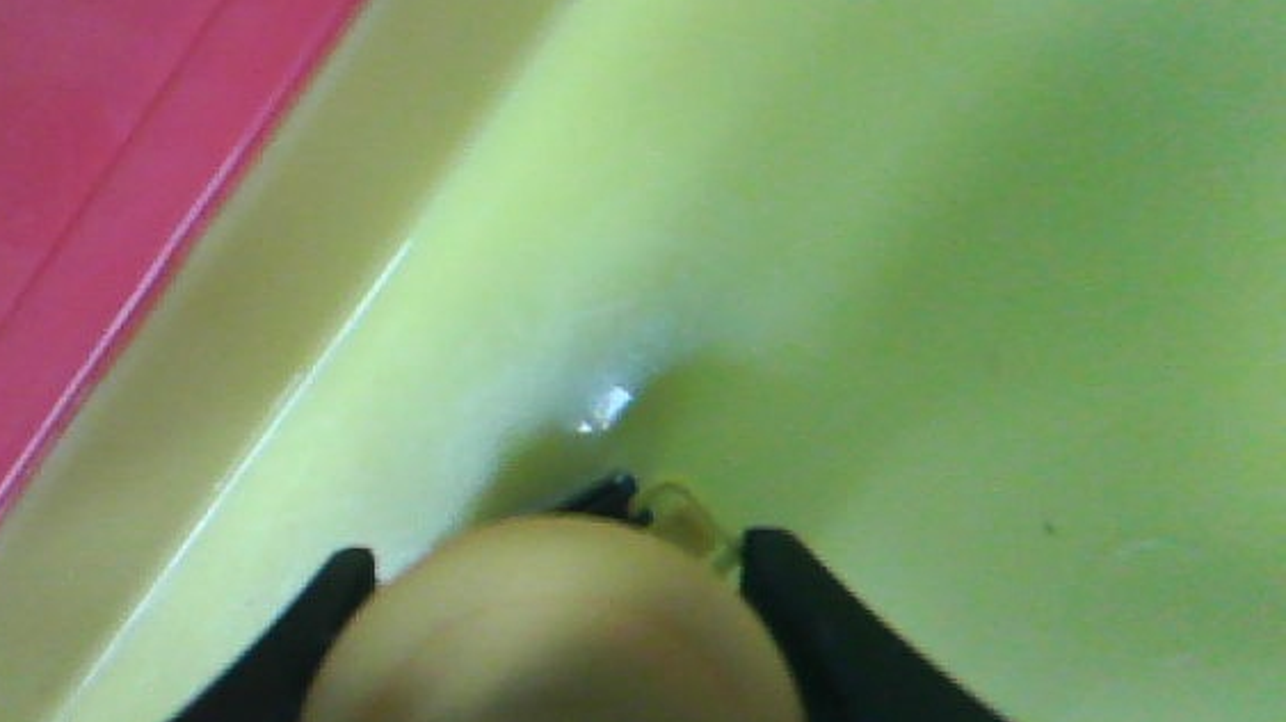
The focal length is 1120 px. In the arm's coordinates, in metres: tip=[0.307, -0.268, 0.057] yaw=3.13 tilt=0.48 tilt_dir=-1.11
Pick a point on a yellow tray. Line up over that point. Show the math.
Yellow tray: at (800, 158)
Where the gripper would land: (570, 626)
Offset right in the image: about 0.024 m
Offset up in the image: about 0.053 m
Image right, in the arm's axes = (cos(yaw), sin(yaw)) = (cos(3.13), sin(3.13)) = (-1.000, 0.012)
Image up, in the arm's axes = (-sin(yaw), cos(yaw)) = (-0.012, -1.000)
Move = offset right * image right + offset up * image up = 0.024 * (-1.000, 0.012) + 0.053 * (-0.012, -1.000) = (-0.025, -0.053) m
New position = tip + move = (0.307, -0.268) + (-0.025, -0.053) = (0.282, -0.321) m
Length of the move = sqrt((-0.025)^2 + (-0.053)^2) = 0.059 m
Lined up to begin with (within 0.02 m)? 0.059 >= 0.02, so no
